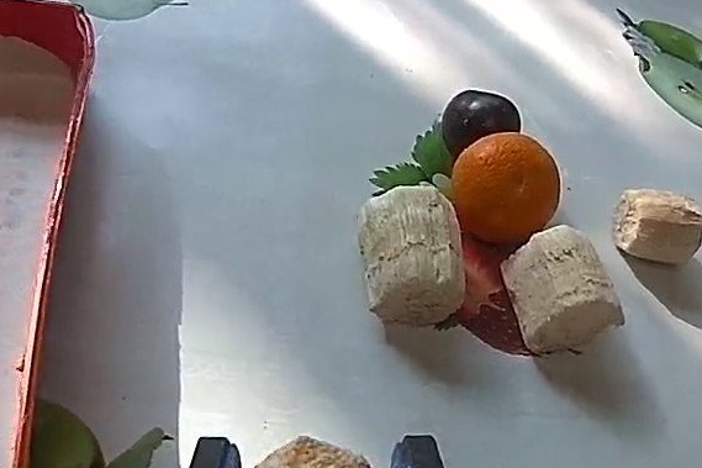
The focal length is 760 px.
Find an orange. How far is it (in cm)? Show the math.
Position in the image: (505, 192)
Edges: (504, 132), (504, 243)
Apparent span = 243 − 132 = 111 px
Physical span ≈ 3.5 cm
Depth = focal length × physical span / apparent span = 760 × 3.5 / 111 = 24.0 cm
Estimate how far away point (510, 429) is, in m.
0.204
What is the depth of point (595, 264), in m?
0.213
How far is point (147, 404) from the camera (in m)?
0.189
